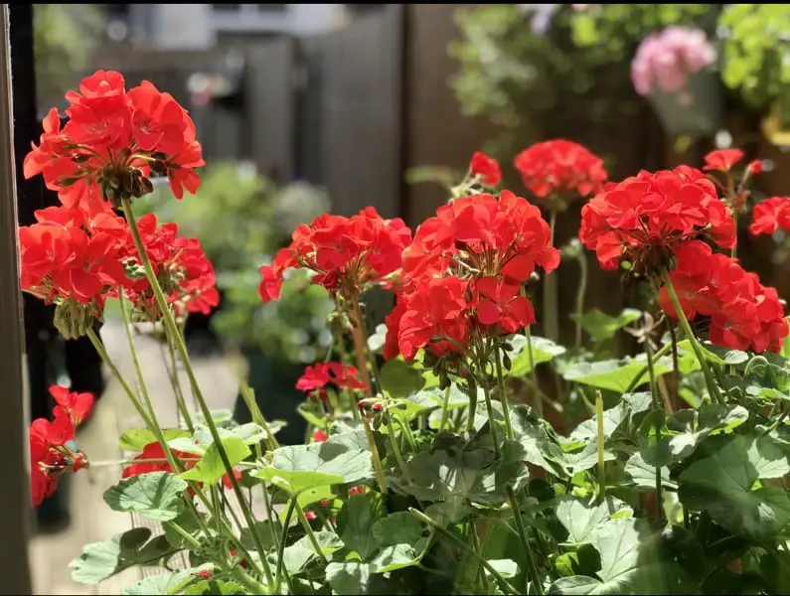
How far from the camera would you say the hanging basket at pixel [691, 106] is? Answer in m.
about 3.87 m
